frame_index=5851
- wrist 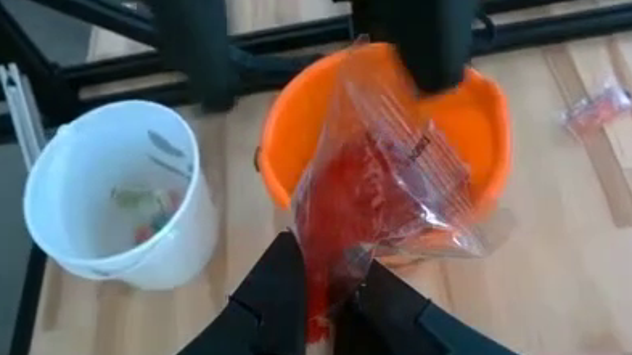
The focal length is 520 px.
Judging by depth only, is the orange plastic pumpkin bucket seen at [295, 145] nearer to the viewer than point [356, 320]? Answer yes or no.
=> no
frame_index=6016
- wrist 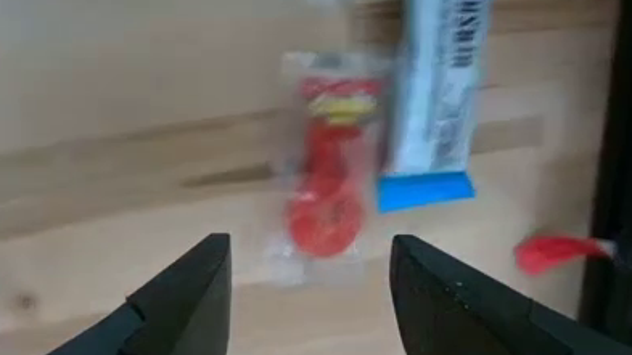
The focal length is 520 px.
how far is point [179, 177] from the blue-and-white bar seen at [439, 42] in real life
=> 8.6 cm
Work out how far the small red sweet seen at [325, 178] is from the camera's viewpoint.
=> 17.0 cm
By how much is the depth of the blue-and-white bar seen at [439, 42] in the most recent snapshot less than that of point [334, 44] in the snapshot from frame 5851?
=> 43.0 cm
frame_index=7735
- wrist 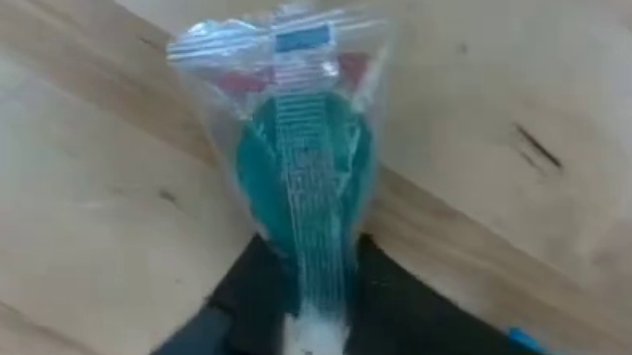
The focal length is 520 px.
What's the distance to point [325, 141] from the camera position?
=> 8.9 cm
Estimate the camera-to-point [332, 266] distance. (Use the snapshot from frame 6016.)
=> 18.3 cm
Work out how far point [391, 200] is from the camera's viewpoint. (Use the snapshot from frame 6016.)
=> 16.8 cm
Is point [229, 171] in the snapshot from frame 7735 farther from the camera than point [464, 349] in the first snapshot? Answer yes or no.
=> yes
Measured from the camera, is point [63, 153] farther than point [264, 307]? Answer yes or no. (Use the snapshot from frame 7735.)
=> yes
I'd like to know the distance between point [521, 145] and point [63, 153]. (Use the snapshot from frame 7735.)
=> 8.6 cm
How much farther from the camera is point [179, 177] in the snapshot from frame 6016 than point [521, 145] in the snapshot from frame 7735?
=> 5.7 cm
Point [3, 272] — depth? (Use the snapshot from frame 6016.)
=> 15.1 cm
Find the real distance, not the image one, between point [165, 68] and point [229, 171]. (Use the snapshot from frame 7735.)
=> 2.2 cm
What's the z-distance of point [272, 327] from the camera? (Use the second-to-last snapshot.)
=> 18.5 cm
